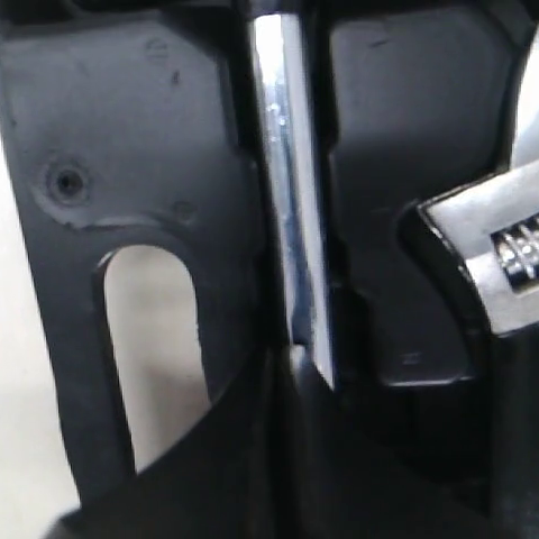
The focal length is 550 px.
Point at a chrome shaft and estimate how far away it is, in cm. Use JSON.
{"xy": [284, 202], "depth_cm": 11.5}
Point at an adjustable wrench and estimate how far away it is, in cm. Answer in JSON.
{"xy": [532, 225], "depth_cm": 11.0}
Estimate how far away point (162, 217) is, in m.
0.115
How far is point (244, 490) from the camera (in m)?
0.064
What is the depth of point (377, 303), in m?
0.119
